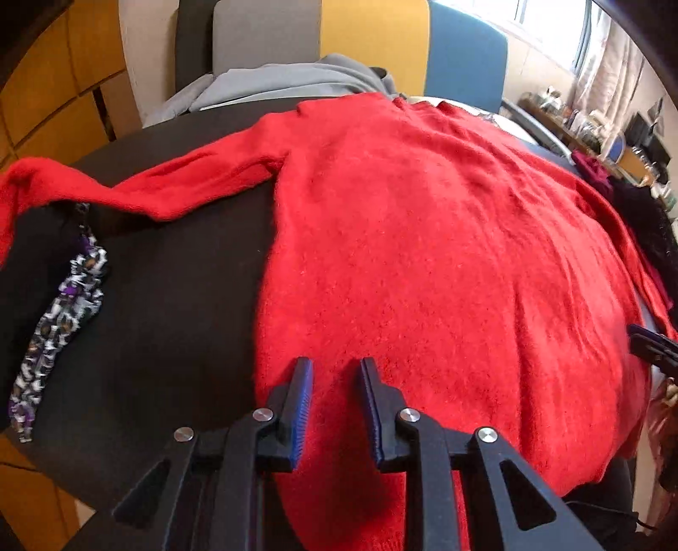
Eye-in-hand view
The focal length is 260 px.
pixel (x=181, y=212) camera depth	187 mm.
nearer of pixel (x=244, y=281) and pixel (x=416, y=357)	Pixel (x=416, y=357).
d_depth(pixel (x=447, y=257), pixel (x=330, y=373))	34 mm.
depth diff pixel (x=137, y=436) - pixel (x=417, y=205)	-74 mm.
